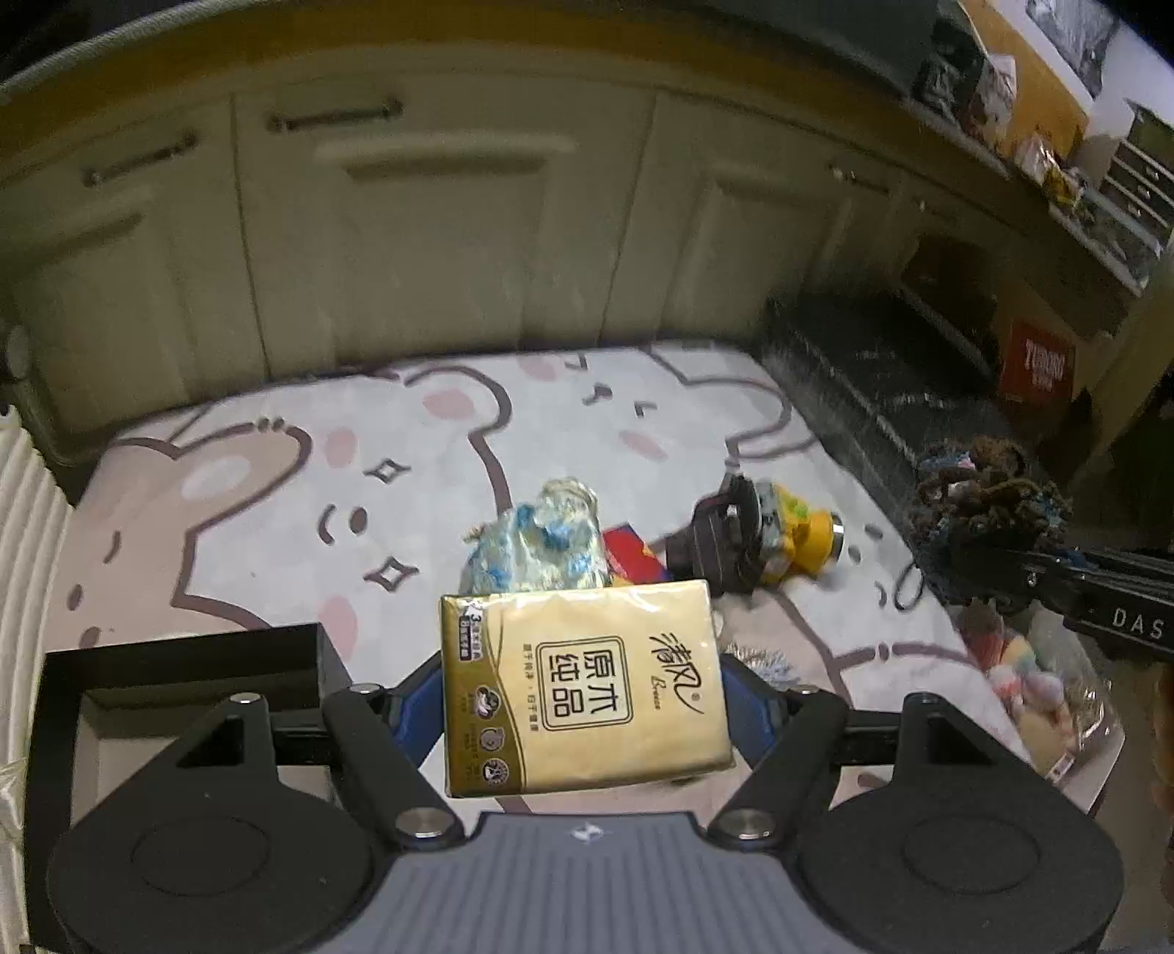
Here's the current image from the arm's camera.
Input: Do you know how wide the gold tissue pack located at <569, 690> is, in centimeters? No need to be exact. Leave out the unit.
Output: 6
